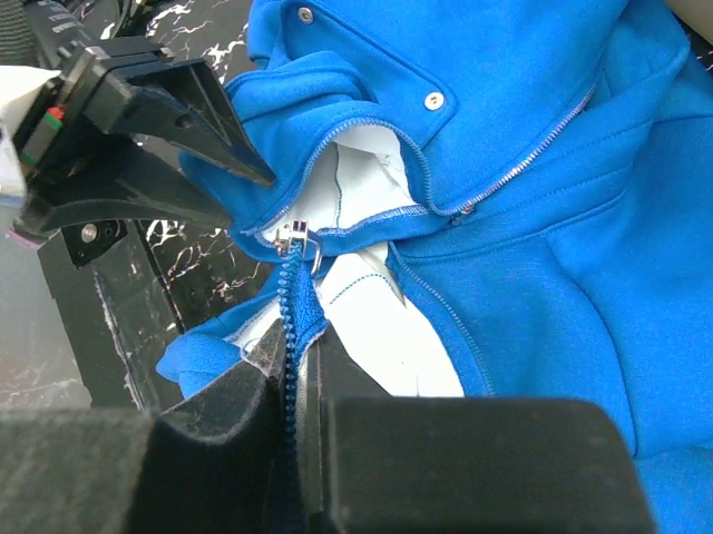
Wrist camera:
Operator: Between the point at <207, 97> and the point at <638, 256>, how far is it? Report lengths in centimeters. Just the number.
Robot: 26.6
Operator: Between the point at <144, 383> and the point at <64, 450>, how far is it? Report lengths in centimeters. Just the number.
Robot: 45.2
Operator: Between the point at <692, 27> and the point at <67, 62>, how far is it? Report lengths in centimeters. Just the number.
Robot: 38.3
